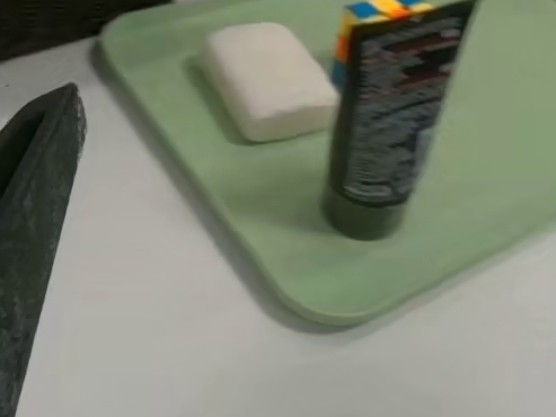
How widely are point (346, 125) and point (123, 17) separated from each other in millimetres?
209

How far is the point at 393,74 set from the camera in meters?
0.322

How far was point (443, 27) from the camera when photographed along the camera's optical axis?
325mm

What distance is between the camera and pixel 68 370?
320mm

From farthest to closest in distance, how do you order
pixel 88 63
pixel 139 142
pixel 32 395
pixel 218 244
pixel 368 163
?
pixel 88 63, pixel 139 142, pixel 218 244, pixel 368 163, pixel 32 395

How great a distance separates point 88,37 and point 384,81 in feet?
0.786

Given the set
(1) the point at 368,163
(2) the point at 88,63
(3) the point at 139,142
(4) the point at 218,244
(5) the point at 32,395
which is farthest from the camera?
(2) the point at 88,63

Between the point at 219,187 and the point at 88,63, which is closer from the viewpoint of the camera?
the point at 219,187

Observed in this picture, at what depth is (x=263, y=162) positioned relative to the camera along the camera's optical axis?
1.363 feet

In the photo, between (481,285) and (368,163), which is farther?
(481,285)

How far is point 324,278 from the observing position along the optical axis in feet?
1.197

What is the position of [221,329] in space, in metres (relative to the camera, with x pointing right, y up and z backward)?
(-0.026, -0.055, -0.342)

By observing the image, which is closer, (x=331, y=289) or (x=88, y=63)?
(x=331, y=289)

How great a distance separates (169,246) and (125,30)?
0.175 meters

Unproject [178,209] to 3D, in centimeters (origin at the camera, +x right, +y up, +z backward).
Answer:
(-5.2, 0.0, -38.7)

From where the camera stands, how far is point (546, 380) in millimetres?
344

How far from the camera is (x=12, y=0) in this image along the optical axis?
1.335ft

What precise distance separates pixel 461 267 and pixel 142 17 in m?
0.262

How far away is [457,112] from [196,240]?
0.656ft

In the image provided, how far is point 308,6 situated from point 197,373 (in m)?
0.308

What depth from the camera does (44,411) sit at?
0.306m

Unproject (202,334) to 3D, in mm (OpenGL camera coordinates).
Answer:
(-34, -56, -339)

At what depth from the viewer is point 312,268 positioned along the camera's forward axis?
36.8cm
